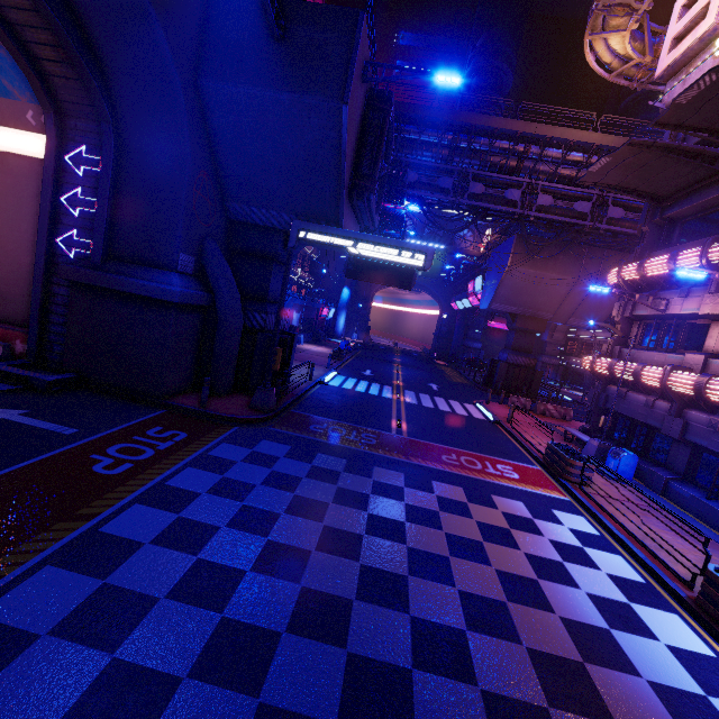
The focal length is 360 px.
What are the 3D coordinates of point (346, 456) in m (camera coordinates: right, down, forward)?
(-0.42, 3.14, 11.61)

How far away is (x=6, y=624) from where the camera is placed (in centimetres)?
439

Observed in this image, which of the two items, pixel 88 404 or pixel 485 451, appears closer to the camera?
pixel 88 404

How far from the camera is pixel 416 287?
213 ft

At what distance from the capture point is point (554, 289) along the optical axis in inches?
1214

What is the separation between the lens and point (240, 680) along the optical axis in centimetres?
430

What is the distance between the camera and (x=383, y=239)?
13.0 m

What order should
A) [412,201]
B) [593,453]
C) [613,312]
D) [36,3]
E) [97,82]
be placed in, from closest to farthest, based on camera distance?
1. [36,3]
2. [97,82]
3. [593,453]
4. [613,312]
5. [412,201]

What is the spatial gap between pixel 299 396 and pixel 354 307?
4782 centimetres

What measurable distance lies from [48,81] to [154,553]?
49.1ft

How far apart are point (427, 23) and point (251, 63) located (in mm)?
77668

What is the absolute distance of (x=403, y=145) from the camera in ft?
88.3

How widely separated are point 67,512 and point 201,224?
10.7m

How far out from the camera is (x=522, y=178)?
1037 inches

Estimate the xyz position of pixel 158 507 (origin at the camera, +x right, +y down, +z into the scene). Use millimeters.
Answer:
(-3998, 2946, 7168)

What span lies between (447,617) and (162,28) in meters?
15.5

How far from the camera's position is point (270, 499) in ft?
27.1

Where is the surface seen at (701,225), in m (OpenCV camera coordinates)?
(14.73, -5.78, 15.48)

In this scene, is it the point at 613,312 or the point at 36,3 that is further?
the point at 613,312

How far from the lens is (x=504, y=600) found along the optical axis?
658 cm

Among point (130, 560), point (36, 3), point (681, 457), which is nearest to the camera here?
point (130, 560)

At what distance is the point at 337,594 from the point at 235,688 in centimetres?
202

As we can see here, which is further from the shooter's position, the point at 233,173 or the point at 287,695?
the point at 233,173
